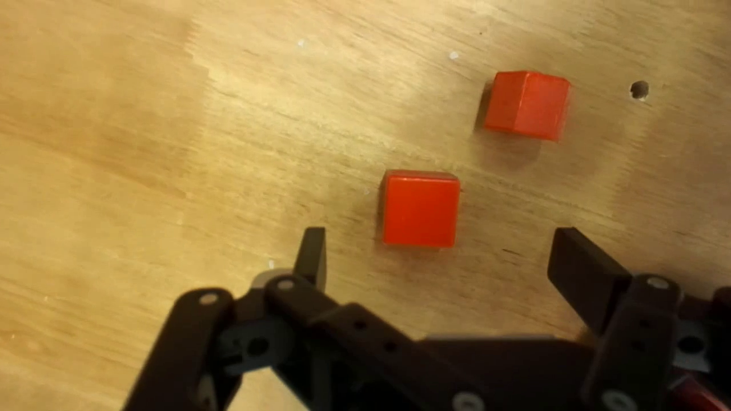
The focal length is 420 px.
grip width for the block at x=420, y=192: 4 cm
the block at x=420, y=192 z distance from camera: 21 cm
